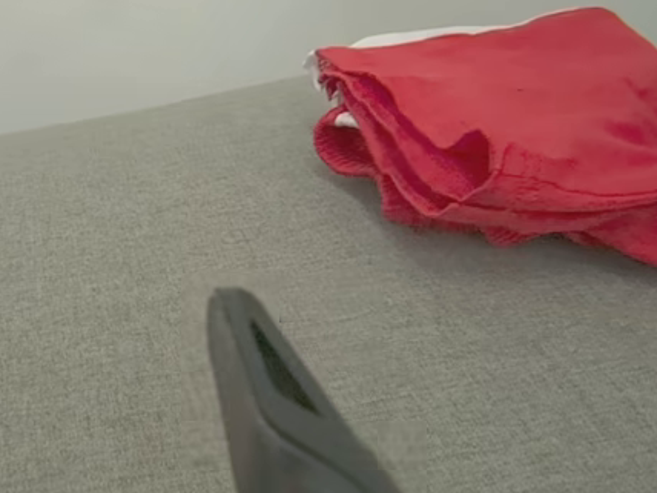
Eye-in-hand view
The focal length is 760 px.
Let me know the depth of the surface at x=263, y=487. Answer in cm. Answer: Around 8.8 cm.
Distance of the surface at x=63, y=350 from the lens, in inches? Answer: Around 9.7 in.
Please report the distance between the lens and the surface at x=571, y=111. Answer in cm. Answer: Around 32.1 cm.
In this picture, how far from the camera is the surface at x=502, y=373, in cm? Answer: Around 25.4 cm.
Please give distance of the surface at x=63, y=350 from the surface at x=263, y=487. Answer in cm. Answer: Around 17.7 cm.
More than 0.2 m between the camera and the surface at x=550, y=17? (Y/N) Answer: Y.
